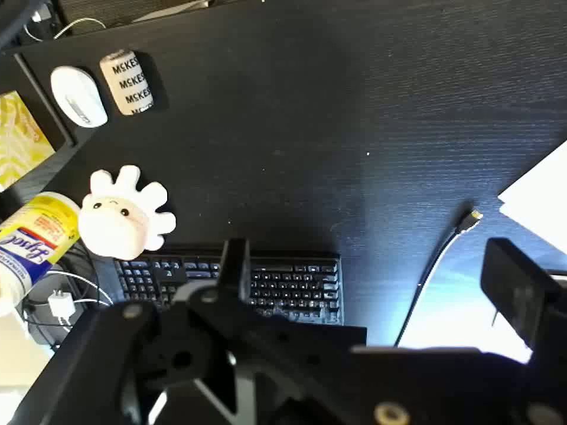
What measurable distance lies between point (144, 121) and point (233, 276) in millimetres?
613

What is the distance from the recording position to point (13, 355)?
1162mm

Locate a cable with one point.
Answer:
[439,259]

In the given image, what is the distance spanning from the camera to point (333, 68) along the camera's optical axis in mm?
587

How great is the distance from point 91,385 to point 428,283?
2.450ft

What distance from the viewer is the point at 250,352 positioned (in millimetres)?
90

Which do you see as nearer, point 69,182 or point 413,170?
point 413,170

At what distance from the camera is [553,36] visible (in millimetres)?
521

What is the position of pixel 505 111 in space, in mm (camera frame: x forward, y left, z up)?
(579, -298, 136)

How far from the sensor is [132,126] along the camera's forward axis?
69.2 centimetres

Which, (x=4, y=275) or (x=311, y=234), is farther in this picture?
(x=311, y=234)

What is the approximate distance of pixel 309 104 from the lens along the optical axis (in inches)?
24.42

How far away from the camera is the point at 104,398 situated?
0.081 metres

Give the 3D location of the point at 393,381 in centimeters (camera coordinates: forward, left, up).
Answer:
(8.5, -2.2, -3.3)

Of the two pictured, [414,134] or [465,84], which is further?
[414,134]

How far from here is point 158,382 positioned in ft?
0.369

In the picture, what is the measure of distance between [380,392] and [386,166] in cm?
60.6

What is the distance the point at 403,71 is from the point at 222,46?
0.809 ft
